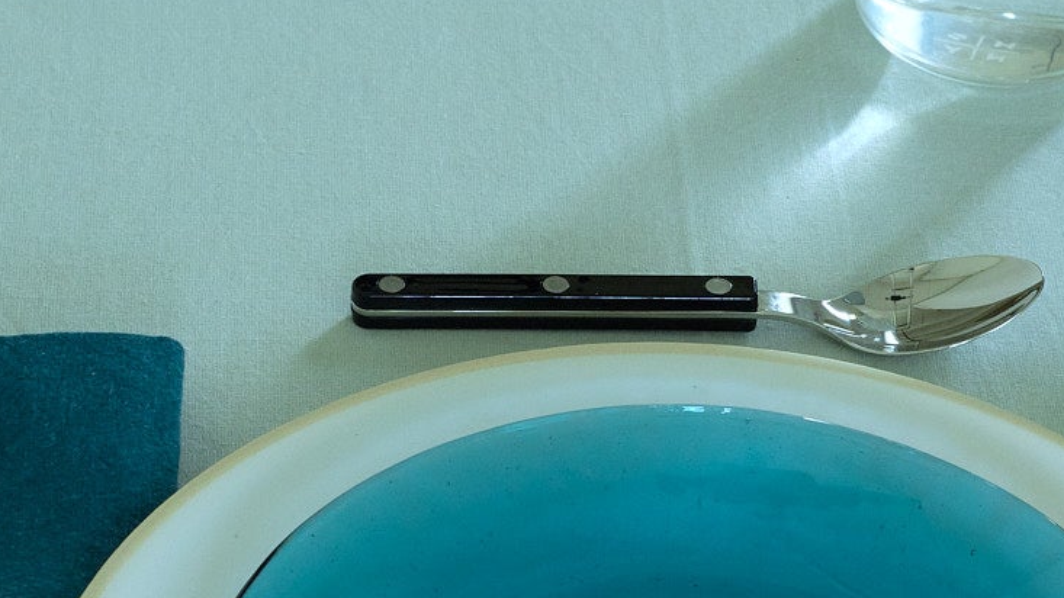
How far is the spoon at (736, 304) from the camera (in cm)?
73.6
